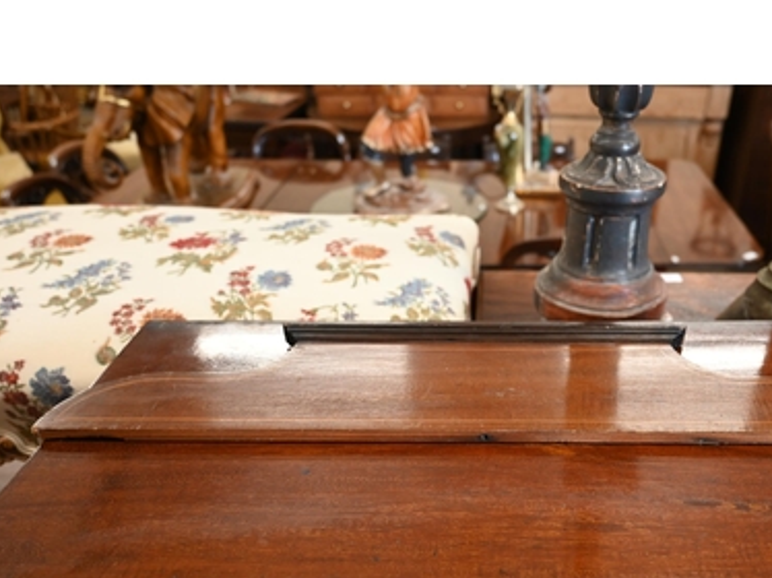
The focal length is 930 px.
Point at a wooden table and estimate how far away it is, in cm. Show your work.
Location: (545, 215)
Edges: (100, 197), (750, 234)
Apparent span = sqrt((750 - 100)**2 + (234 - 197)**2) = 651 px
Actual span ~ 106.9 cm
Distance = focal length * actual span / apparent span = 930 * 106.9 / 651 = 152.7 cm
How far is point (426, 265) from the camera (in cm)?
107.7
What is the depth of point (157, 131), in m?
1.344
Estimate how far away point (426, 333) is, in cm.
84.9
